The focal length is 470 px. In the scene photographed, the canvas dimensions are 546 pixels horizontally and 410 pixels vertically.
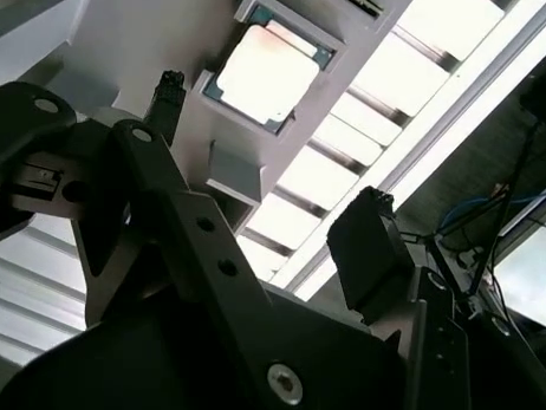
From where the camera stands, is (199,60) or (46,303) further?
(46,303)

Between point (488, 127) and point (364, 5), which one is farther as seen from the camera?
point (488, 127)

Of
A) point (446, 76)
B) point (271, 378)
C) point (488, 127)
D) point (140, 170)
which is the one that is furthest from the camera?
point (488, 127)

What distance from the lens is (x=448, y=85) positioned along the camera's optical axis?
272mm

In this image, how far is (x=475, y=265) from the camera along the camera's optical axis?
138.0 centimetres

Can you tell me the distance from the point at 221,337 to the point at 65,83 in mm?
213

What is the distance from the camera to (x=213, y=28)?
0.783ft

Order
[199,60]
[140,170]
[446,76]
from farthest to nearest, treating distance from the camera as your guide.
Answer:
[446,76] > [199,60] > [140,170]

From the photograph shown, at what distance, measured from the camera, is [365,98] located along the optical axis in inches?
10.81

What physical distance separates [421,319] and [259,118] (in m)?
0.18

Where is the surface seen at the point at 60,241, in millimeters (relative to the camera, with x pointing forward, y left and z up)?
(321, 150, -26)

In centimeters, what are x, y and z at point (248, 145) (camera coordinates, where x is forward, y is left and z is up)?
(27.8, 1.5, 3.5)

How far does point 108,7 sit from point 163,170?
173 mm

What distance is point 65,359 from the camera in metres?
0.06

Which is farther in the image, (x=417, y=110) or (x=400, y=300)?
(x=417, y=110)

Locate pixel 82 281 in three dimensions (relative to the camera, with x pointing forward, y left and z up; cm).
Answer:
(34.2, 14.2, -5.7)

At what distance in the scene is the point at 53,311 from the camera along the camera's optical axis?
1.175 feet

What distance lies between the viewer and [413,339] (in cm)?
9.1

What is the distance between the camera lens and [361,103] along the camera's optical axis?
275 mm

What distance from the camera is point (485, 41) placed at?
25.9 cm

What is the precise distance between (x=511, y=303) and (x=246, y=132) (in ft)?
4.49

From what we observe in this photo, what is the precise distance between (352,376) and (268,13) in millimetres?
191
